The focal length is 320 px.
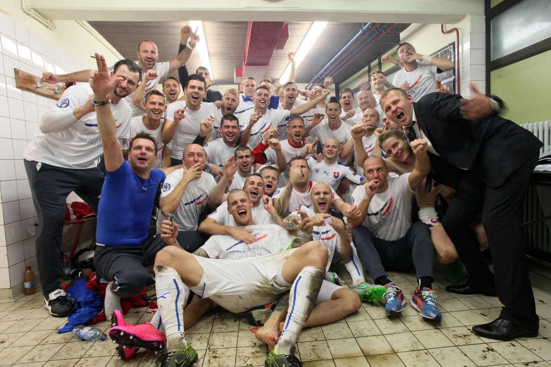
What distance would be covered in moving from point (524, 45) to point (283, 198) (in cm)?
376

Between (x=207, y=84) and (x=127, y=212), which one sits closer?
(x=127, y=212)

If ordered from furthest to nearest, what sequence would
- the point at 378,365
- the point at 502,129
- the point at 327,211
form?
the point at 327,211 → the point at 502,129 → the point at 378,365

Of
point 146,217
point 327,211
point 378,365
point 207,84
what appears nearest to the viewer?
point 378,365

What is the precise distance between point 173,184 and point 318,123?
2291mm

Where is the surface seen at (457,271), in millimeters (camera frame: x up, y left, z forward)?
(-800, -1658, 2922)

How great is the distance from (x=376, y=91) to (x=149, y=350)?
5.76 m

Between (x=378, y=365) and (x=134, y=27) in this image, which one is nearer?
(x=378, y=365)

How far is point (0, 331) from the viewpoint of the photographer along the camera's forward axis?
2379 mm

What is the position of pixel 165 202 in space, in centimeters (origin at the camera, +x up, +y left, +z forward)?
(-17, 94, 274)

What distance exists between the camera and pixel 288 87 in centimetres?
488

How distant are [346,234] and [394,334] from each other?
99cm

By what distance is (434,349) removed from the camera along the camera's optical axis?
1907 millimetres

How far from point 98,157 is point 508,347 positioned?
3.59 m

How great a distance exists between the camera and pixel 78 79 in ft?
12.0

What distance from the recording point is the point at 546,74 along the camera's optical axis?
12.4ft

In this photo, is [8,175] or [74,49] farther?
[74,49]

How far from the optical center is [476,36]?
4.54 meters

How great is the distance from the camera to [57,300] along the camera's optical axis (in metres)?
2.68

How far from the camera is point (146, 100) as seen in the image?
12.0 feet

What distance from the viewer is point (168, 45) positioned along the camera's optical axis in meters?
7.63

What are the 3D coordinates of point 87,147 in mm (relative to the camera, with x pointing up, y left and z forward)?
(340, 1768, 3008)

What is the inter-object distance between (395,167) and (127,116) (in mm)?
2774
